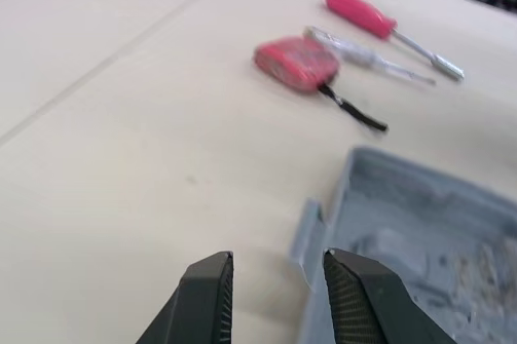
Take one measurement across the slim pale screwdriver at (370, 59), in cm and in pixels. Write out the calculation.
Actual span ≈ 13.2 cm
Edge pixels: (304, 33), (432, 84)
Span in the image = sqrt((432 - 304)^2 + (84 - 33)^2) = 138 px
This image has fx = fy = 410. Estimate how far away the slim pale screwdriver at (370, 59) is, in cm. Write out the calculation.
Distance = focal length * actual span / span in the image = 410 * 13.2 / 138 = 39.2 cm
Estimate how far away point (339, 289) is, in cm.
8.8
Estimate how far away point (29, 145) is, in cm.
23.9
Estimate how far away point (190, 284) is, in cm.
7.9
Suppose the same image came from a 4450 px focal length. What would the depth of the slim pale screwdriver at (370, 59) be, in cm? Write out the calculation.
Distance = focal length * actual span / span in the image = 4450 * 13.2 / 138 = 425.7 cm
